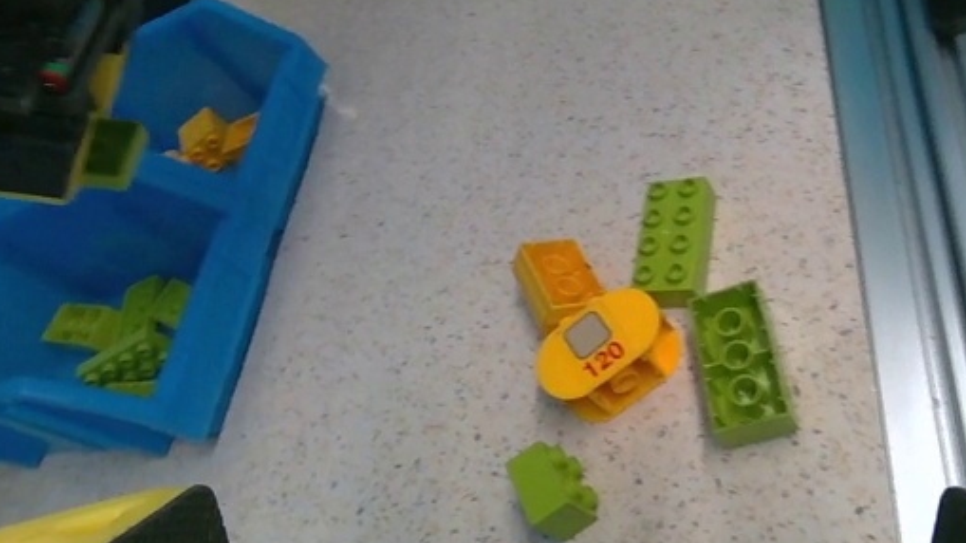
If a level laser beam moves downward across the image from its top, which of the small green cube located at (553, 490) or the orange brick located at (558, 270) does it cross first?

the orange brick

In a list sorted by increasing x-coordinate, would an object exactly at the image centre come before or after the bin located at (247, 262)?

after

Reading the photo row by row from the bottom, which of the orange brick located at (558, 270) or the small green cube located at (553, 490) would you reach first?

the small green cube

